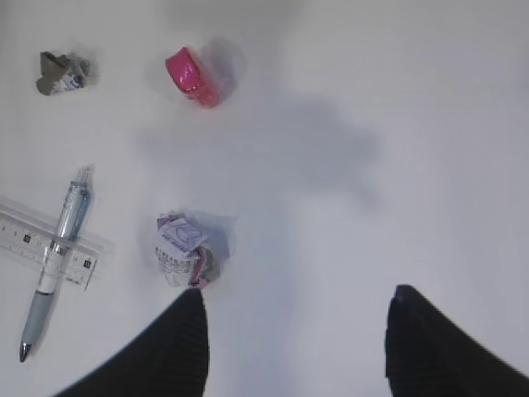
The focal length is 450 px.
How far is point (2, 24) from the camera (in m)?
0.351
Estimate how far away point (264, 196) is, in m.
0.327
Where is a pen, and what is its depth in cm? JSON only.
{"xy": [79, 193], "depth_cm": 33.4}
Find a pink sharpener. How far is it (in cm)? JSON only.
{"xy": [186, 68], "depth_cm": 29.9}
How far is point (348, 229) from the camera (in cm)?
32.0
